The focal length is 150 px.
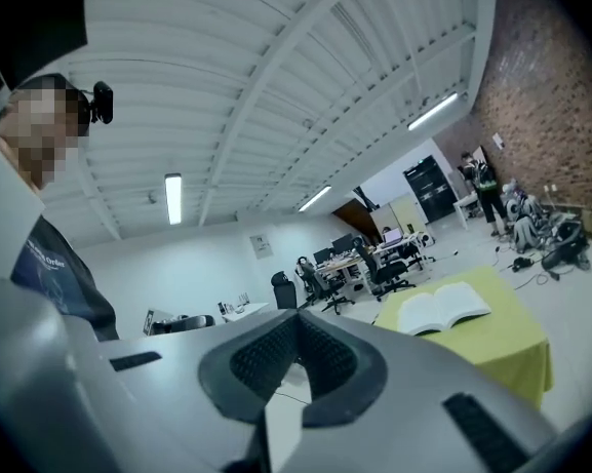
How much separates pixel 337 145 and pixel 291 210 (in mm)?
2627

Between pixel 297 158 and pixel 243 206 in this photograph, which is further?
pixel 243 206

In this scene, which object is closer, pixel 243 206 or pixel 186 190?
pixel 186 190

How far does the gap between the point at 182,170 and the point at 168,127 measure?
29.73 inches

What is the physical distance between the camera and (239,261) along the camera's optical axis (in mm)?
3468

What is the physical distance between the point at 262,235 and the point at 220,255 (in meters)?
1.202

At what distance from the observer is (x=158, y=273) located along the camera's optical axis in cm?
237.9

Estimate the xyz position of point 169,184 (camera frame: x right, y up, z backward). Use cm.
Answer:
(-147.3, 61.2, -147.4)

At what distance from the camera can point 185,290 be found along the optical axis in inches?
101.11

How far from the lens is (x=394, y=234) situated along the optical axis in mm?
2639

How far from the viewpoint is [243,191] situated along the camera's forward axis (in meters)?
3.159

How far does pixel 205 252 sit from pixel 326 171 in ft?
11.488

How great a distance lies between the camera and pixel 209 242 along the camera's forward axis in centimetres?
323.1

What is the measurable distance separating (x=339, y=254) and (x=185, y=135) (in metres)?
3.864

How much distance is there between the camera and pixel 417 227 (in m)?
4.871

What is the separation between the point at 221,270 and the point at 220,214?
1.403 metres

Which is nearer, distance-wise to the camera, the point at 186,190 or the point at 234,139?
the point at 234,139

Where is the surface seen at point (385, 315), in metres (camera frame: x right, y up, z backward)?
(0.465, -0.412, -0.693)

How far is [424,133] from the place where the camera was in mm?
2696

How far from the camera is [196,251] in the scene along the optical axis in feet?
9.784

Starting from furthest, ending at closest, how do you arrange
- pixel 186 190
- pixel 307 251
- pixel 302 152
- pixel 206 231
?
pixel 307 251 → pixel 206 231 → pixel 302 152 → pixel 186 190

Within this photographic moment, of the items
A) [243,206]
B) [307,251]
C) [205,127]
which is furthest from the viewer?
[307,251]

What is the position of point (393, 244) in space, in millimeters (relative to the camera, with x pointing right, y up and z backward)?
(1700, -143, -2452)
